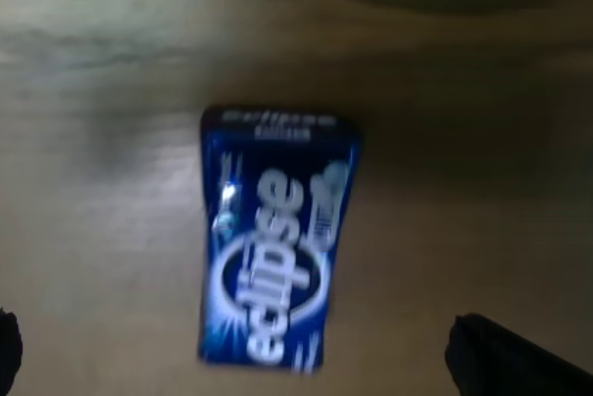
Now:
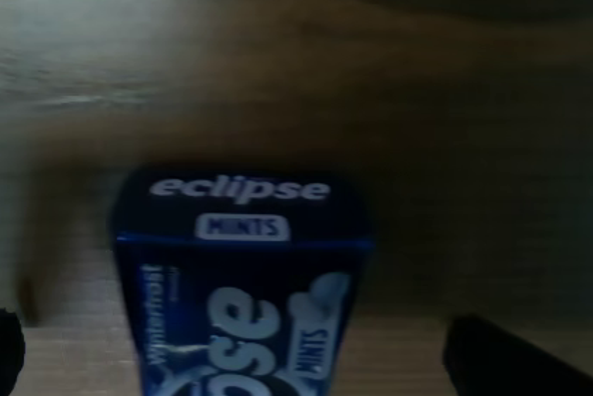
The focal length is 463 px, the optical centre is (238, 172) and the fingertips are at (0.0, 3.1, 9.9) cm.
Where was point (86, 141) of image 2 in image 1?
[176, 89]
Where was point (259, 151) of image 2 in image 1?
[290, 100]
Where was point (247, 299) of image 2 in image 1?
[284, 178]
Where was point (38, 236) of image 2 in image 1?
[144, 152]
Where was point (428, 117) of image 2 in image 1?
[400, 76]
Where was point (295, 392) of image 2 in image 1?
[312, 255]
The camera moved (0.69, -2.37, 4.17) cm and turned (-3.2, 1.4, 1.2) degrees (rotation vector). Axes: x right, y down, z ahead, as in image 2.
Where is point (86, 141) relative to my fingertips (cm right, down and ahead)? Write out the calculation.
Same point in image 1: (176, 89)
Lens distortion: small
Without the rotation = (176, 89) rotated by (3.2, -1.4, -1.2) degrees = (162, 63)
Parallax in y = 63 - 141 = -78 px
Pixels from centre = 63 - 172 = -109 px
Depth = (focal length * move down - pixels from centre * move ahead) / parallax = (463 * (-2.37) - (-109) * 4.17) / (-78) = (-1097.31 - (-454.53)) / (-78) = -642.78 / (-78) = 8.2 cm
Right of the camera = (x - centre x) * depth / focal length = (86 - 238) * 8.2 / 463 = -2.7 cm
Down from the camera = (y - centre y) * depth / focal length = (141 - 172) * 8.2 / 463 = -0.5 cm
Offset = (right, down, depth) - fingertips = (-2.7, -0.5, 8.2) - (0.0, 3.1, 9.9) = (-2.7, -3.6, -1.7) cm
Between the fingers? no
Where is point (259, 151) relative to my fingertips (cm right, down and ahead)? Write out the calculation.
Same point in image 1: (290, 100)
Lens distortion: small
Without the rotation = (290, 100) rotated by (3.2, -1.4, -1.2) degrees = (277, 72)
Parallax in y = 72 - 151 = -79 px
Pixels from centre = 72 - 172 = -100 px
Depth = (focal length * move down - pixels from centre * move ahead) / parallax = (463 * (-2.37) - (-100) * 4.17) / (-79) = (-1097.31 - (-417)) / (-79) = -680.31 / (-79) = 8.6 cm
Right of the camera = (x - centre x) * depth / focal length = (259 - 238) * 8.6 / 463 = 0.4 cm
Down from the camera = (y - centre y) * depth / focal length = (151 - 172) * 8.6 / 463 = -0.4 cm
Offset = (right, down, depth) - fingertips = (0.4, -0.4, 8.6) - (0.0, 3.1, 9.9) = (0.4, -3.5, -1.3) cm
Between the fingers? no
